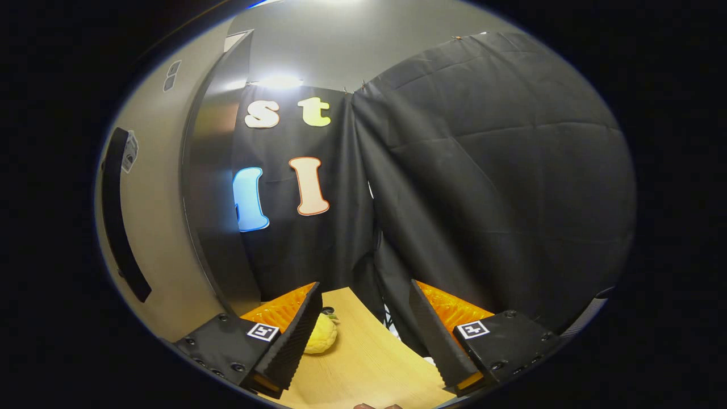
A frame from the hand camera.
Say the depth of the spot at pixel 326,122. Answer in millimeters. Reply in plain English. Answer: The spot at pixel 326,122 appears at a camera distance of 933 millimeters.
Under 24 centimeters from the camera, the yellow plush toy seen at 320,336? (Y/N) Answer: N.
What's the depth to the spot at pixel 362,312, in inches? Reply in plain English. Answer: From where the picture was taken, the spot at pixel 362,312 is about 23.5 inches away.
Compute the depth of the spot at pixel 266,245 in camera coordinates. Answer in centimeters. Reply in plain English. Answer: The depth of the spot at pixel 266,245 is 66.2 centimeters.
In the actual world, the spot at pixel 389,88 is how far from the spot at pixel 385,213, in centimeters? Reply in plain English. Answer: The 3D distance between the spot at pixel 389,88 and the spot at pixel 385,213 comes to 75.4 centimeters.
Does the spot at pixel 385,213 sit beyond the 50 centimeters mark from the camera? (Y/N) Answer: Y.
